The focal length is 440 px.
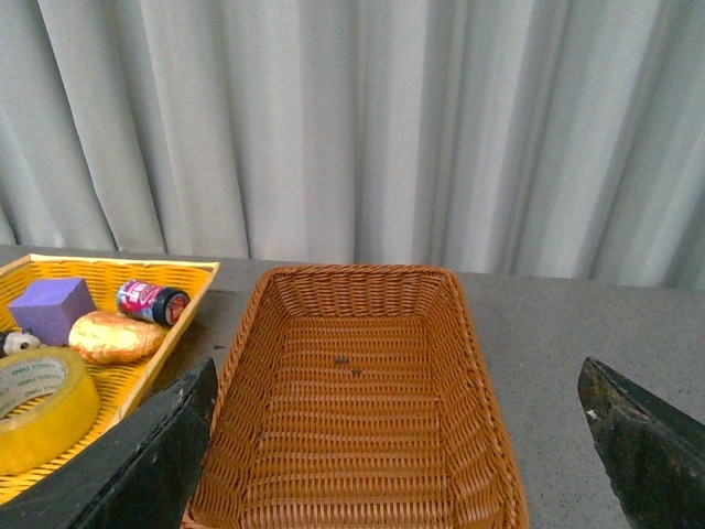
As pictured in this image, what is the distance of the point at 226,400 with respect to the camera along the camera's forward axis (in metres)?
0.371

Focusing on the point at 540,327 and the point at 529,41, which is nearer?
the point at 529,41

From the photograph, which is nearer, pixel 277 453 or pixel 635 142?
pixel 277 453

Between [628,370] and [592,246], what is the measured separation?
0.759ft

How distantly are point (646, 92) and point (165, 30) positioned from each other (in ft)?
2.007

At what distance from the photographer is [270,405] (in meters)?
0.439

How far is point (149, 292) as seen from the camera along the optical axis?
1.773 ft

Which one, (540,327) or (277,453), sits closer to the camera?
(277,453)

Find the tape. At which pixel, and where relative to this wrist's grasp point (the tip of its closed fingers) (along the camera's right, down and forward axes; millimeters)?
(39, 409), offset (-283, 100, 280)

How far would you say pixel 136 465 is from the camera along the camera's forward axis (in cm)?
7.0

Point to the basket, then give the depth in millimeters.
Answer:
(354, 441), 403 millimeters

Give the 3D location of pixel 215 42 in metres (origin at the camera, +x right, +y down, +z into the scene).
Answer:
(-0.175, -0.290, 0.554)

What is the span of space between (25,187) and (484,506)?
0.798 metres

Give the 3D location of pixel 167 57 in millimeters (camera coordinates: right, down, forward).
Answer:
(-230, -264, 541)

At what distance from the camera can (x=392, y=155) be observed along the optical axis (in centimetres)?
62.4

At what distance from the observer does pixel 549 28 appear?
54.3 centimetres

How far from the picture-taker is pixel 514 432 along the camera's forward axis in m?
0.428

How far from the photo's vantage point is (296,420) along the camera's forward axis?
0.424 meters

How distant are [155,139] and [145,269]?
197 millimetres
